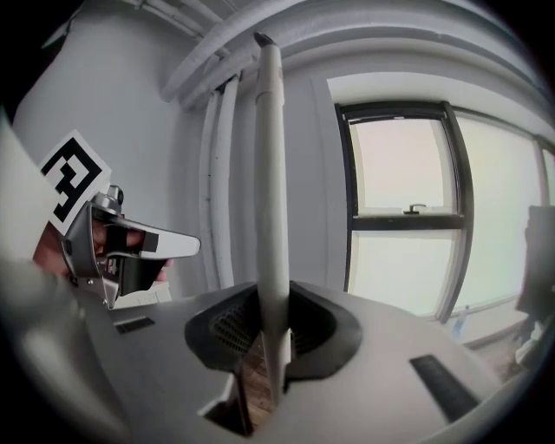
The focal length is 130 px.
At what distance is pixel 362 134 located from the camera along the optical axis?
0.744 m

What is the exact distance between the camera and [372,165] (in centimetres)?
74.7

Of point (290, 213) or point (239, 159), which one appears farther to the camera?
point (239, 159)

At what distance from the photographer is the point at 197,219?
103.3cm

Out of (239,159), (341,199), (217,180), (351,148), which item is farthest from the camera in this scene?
(239,159)

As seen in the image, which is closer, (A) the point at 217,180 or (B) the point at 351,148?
(A) the point at 217,180

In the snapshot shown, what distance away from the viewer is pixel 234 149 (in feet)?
3.011

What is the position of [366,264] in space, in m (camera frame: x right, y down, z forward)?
(0.633, 0.318, 0.810)

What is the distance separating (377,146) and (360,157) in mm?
157

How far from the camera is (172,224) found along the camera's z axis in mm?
841

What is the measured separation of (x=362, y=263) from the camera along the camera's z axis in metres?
0.822

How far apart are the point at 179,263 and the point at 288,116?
1.315 metres

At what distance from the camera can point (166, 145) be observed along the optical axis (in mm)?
748

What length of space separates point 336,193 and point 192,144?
1.221 meters

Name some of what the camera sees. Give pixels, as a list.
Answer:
- handle [270, 191]

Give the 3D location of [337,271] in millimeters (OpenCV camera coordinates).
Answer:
(303, 265, 606)

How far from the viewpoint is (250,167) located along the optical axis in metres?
0.848

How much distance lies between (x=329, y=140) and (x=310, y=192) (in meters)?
0.290
